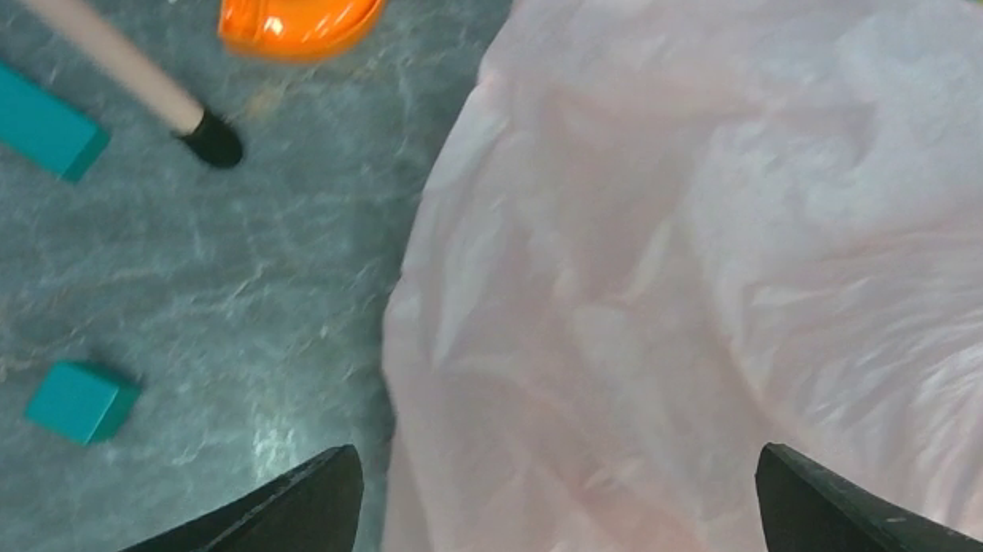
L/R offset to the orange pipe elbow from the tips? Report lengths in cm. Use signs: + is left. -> +11.8
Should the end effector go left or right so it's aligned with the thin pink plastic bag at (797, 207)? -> right
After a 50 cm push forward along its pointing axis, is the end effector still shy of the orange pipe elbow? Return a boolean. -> False
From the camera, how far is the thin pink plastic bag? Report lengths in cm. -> 24.0
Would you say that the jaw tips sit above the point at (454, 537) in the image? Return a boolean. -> True
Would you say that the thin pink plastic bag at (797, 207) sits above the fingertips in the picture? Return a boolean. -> True
